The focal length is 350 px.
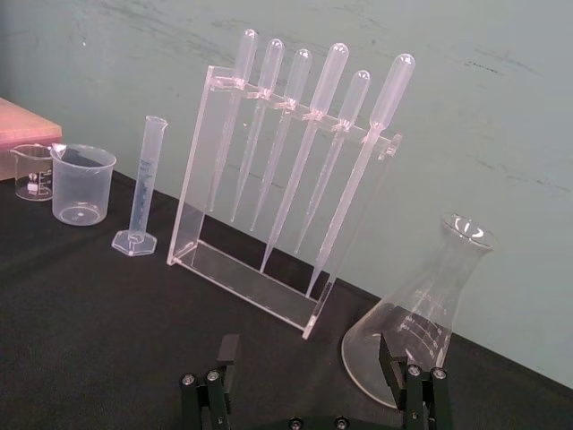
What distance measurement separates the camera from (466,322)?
648 millimetres

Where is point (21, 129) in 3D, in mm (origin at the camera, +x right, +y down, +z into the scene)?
(-290, -99, 378)

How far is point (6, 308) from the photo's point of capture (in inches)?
9.89

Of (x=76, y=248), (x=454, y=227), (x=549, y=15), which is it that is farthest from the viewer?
(x=549, y=15)

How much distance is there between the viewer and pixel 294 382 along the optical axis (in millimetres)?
272

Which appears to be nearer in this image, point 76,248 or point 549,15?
point 76,248

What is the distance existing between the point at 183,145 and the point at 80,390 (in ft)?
1.96

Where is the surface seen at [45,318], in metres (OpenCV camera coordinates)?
(-0.178, 0.071, 0.254)

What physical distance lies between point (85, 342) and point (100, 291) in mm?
53

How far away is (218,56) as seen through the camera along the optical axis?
654mm

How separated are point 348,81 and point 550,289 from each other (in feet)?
1.58

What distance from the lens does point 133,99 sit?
2.454 ft

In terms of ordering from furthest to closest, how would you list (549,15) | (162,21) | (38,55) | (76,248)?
(38,55), (162,21), (549,15), (76,248)

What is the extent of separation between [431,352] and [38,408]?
10.12 inches

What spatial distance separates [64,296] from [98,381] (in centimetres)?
8.5

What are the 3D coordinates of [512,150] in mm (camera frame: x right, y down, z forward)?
(343, -109, 539)

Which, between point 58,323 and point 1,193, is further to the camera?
point 1,193

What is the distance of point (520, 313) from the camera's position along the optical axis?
0.61 metres

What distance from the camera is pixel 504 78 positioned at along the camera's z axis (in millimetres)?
514

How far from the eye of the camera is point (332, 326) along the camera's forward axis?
34.3 cm

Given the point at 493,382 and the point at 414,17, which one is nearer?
the point at 493,382

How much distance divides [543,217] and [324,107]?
1.558 feet

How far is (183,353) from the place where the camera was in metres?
0.27
